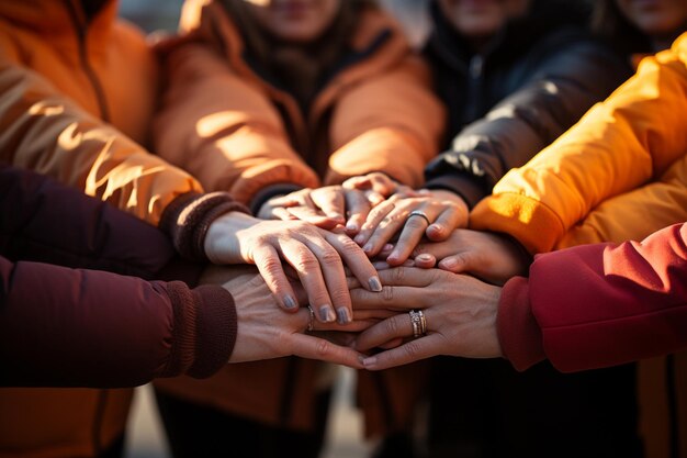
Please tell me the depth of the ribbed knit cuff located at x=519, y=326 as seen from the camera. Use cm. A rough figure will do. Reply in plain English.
Looking through the camera, the ribbed knit cuff located at x=519, y=326 is about 104cm away.
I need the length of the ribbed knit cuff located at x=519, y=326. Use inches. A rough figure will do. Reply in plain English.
Based on the photo, the length of the ribbed knit cuff located at x=519, y=326 is estimated at 3in.
